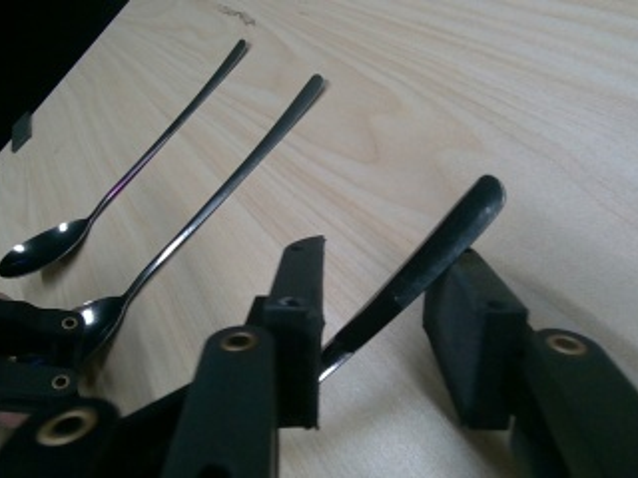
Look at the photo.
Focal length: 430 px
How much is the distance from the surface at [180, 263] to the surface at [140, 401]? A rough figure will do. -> roughly 6 cm
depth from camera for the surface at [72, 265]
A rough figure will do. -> roughly 24 cm
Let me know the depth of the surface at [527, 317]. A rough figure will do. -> roughly 7 cm
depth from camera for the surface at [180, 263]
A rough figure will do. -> roughly 19 cm
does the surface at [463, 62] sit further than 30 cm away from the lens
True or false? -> false
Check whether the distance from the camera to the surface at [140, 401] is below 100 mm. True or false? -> false
